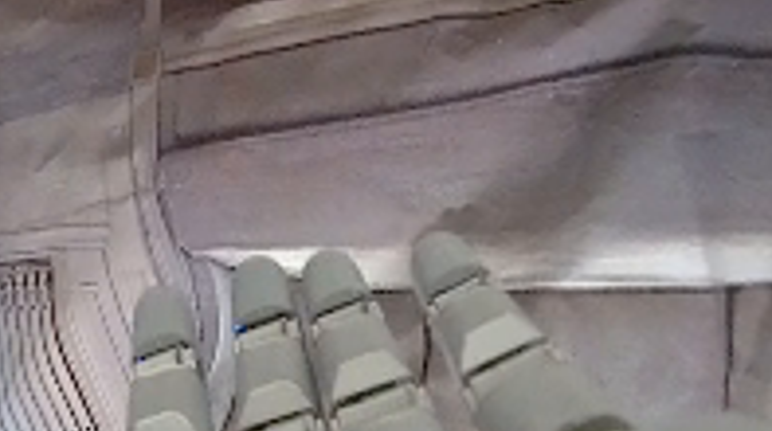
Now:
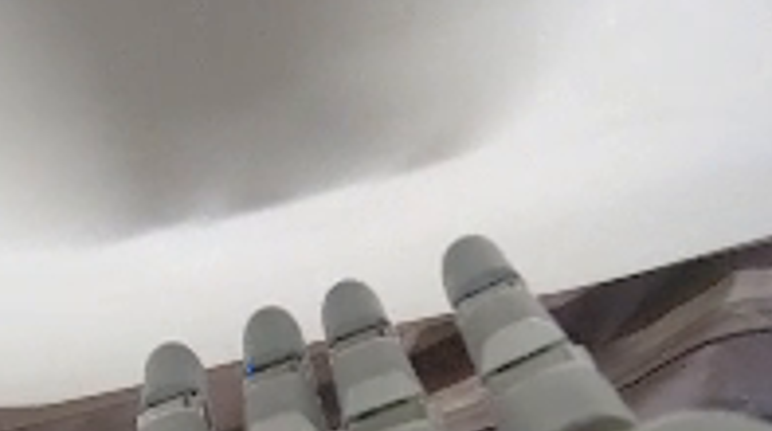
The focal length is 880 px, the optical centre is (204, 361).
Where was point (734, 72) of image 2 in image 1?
out of view
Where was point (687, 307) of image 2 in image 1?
out of view
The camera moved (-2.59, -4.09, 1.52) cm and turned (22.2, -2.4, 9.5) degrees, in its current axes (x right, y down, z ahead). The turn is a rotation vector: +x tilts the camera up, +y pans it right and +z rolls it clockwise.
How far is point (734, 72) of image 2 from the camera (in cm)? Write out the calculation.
Match in image 1: out of view, so can't triangulate
Estimated depth ≈ 19.1 cm
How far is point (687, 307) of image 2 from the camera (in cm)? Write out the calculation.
Match in image 1: out of view, so can't triangulate
Estimated depth ≈ 52.0 cm
